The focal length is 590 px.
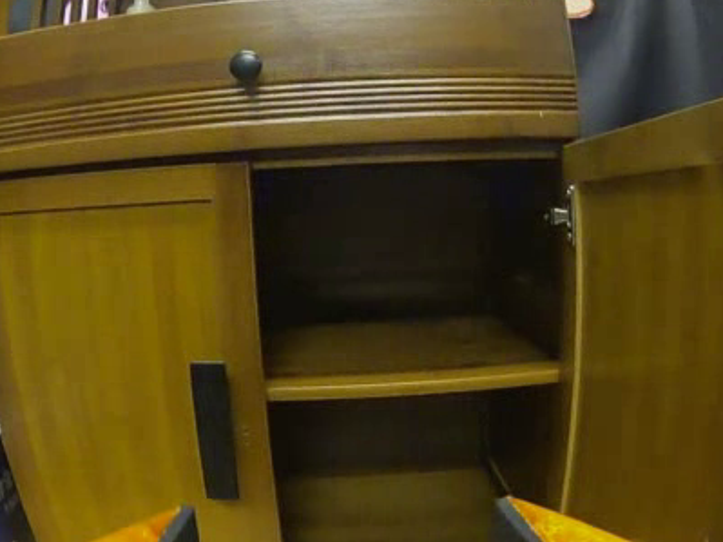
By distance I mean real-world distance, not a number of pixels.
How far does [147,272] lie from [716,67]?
114.2cm

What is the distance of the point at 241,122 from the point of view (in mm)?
438

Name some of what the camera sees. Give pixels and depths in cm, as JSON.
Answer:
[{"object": "cabinet", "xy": [107, 397], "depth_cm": 46.4}]

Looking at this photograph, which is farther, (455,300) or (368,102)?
(455,300)

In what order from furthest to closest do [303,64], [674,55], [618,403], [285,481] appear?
[674,55] → [285,481] → [303,64] → [618,403]

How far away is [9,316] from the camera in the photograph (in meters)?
0.45

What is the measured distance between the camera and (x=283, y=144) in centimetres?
44.0

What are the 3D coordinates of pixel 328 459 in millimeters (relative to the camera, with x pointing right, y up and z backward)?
(-49, -327, -840)

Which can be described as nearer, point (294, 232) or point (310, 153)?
point (310, 153)

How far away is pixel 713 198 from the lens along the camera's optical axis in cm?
27.9

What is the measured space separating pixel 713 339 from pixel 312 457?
2.225 ft

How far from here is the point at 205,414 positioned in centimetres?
43.9

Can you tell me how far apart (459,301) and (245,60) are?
21.33 inches

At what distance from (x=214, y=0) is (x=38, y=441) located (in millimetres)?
723

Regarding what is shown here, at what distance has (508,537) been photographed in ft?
0.43

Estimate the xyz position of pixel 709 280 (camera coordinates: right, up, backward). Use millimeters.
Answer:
(197, -7, -286)

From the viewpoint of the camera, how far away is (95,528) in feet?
1.59

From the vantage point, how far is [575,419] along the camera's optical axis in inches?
17.64
